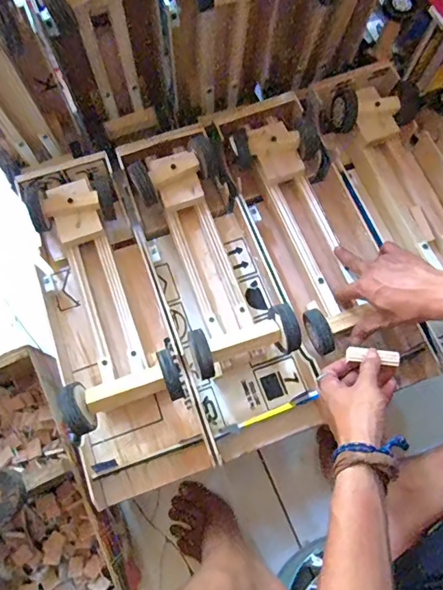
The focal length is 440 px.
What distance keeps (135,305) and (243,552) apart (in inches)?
14.37

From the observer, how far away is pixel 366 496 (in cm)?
37.2

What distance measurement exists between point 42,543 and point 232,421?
29.3 centimetres

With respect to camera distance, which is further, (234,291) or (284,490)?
(284,490)

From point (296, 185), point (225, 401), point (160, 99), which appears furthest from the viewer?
point (160, 99)

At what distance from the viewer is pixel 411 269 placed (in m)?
0.501

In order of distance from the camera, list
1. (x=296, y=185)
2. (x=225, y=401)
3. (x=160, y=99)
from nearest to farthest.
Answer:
1. (x=225, y=401)
2. (x=296, y=185)
3. (x=160, y=99)

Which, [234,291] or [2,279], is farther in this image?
[2,279]

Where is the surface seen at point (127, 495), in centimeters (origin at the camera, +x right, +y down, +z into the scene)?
(-12.3, 26.1, 56.3)

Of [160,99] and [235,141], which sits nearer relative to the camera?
[235,141]

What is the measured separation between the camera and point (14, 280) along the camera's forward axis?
792 mm

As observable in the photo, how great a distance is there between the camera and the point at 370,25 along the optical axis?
804 mm

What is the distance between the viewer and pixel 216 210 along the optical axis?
0.672 m

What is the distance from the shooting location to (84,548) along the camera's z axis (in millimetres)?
557

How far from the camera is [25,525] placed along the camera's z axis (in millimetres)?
560

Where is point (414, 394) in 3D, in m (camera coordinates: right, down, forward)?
(0.332, 0.171, 0.750)

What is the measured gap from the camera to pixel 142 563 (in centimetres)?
65.0

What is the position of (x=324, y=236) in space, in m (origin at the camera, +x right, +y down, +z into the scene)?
(0.152, -0.086, 0.653)

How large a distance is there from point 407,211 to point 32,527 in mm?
677

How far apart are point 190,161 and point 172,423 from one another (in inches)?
14.36

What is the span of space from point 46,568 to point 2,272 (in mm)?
495

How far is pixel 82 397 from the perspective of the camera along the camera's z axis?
1.639ft

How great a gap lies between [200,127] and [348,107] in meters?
0.221
